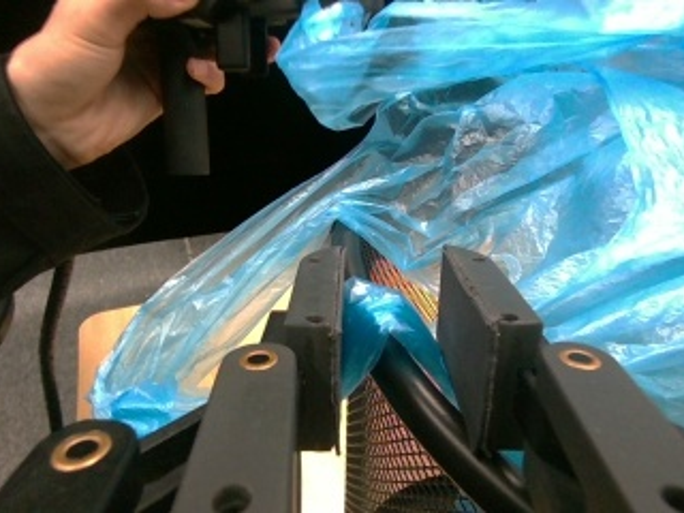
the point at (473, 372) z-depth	3 inches.
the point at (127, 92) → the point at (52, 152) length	2 inches.
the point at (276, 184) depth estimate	63 inches.
